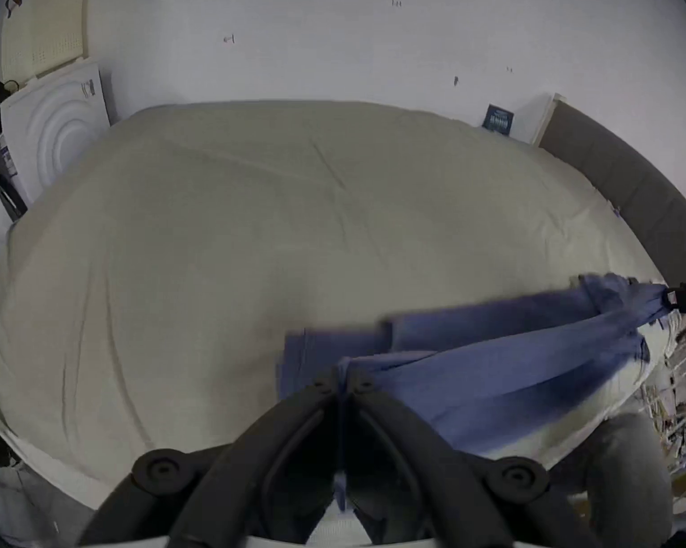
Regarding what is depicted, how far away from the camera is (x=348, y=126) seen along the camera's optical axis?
2.031 feet

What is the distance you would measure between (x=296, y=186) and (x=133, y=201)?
293mm

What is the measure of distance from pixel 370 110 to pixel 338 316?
0.846m

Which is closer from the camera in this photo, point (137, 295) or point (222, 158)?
point (137, 295)

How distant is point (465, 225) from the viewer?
378 mm

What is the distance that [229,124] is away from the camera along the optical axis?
1.887ft

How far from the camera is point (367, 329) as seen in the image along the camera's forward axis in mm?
247

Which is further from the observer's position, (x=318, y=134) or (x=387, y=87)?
(x=387, y=87)

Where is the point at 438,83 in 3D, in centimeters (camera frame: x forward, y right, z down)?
(85.4, 41.7, -83.3)

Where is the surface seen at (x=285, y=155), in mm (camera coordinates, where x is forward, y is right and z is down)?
(452, -114, -231)

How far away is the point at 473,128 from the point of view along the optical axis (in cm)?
90.1

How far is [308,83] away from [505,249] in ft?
3.165

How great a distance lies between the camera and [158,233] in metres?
0.290

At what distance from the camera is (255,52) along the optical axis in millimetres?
705

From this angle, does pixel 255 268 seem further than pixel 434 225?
No

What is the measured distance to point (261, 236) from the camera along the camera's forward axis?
30.8cm

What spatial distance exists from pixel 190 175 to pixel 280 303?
32.3 centimetres

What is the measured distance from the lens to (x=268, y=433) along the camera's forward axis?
6.6cm

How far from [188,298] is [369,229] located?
24.0 cm

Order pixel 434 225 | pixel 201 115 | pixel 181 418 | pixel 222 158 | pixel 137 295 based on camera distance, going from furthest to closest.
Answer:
pixel 201 115 > pixel 222 158 > pixel 434 225 > pixel 137 295 > pixel 181 418

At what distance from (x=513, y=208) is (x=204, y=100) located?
1.196 meters

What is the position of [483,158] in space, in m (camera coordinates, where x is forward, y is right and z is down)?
(0.614, 0.408, -0.333)

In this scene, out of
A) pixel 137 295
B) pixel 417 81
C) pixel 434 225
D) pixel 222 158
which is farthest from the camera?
pixel 417 81
